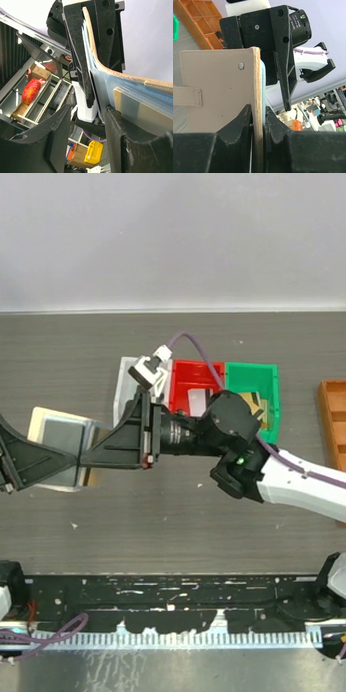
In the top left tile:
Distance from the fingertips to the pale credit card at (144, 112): 2.2 inches.
